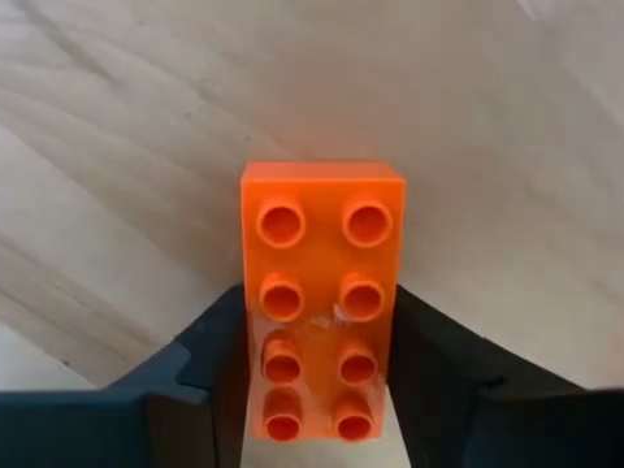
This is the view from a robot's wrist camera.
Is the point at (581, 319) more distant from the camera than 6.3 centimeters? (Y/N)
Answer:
Y.
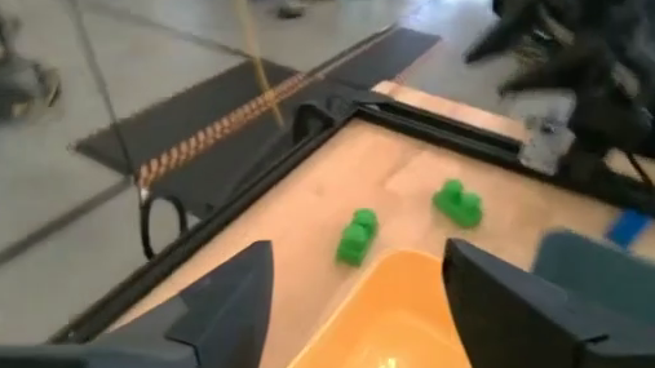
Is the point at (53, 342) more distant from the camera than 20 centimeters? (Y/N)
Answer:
Y.
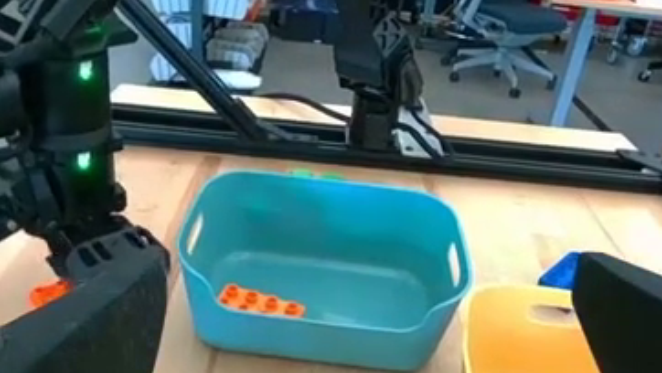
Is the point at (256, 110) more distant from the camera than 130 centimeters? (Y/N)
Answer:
N.
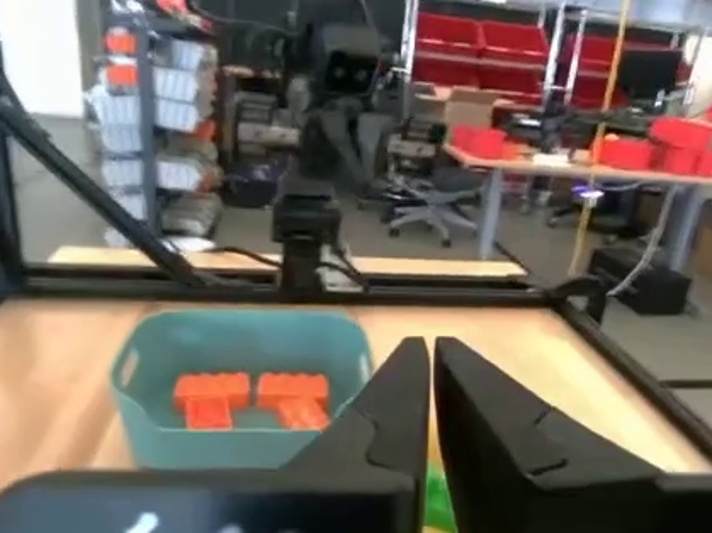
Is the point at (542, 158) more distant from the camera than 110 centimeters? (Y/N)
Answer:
Y.
